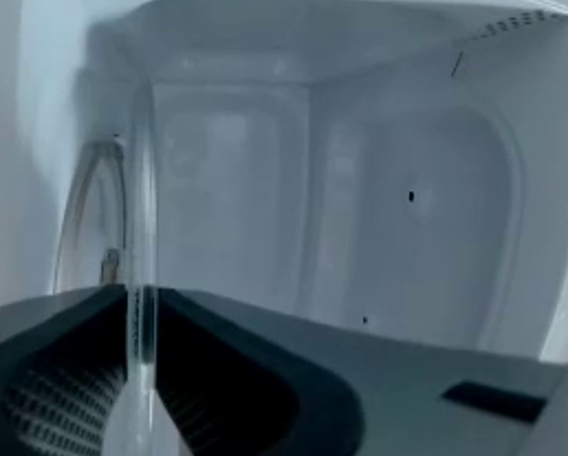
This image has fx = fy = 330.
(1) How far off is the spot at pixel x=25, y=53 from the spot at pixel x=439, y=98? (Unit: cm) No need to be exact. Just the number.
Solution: 19
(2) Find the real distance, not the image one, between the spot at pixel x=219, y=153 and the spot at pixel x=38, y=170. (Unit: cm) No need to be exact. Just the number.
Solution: 26
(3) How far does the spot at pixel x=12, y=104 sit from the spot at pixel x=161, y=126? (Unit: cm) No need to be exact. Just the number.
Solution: 27
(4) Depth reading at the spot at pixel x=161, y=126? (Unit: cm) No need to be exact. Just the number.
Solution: 30
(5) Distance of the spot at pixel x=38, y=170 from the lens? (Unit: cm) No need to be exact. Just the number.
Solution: 7
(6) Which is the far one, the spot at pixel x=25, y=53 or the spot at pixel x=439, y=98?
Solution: spot at pixel x=439, y=98
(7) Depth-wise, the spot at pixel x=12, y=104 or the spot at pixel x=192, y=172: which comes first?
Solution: spot at pixel x=12, y=104
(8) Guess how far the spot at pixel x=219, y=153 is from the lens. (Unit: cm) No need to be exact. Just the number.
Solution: 33
